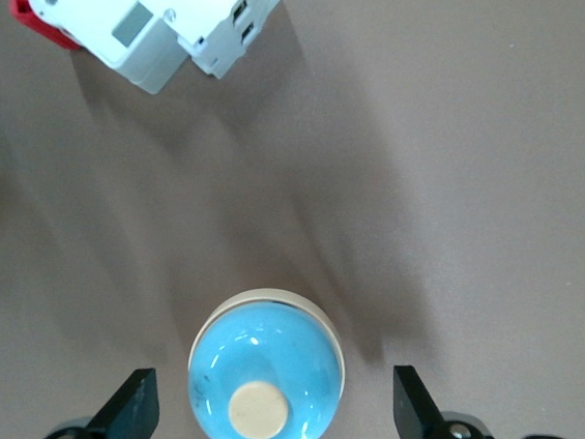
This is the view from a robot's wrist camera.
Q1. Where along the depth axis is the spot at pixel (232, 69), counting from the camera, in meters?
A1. ~0.166 meters

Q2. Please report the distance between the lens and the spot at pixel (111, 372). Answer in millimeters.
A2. ~174 millimeters

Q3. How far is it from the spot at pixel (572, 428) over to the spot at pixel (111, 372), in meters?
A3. ~0.203 meters

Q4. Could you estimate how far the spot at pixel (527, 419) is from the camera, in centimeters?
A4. ~16.9 centimeters

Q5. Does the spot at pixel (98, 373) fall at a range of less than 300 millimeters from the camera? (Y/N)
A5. Y

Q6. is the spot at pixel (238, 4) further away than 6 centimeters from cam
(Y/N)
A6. Y

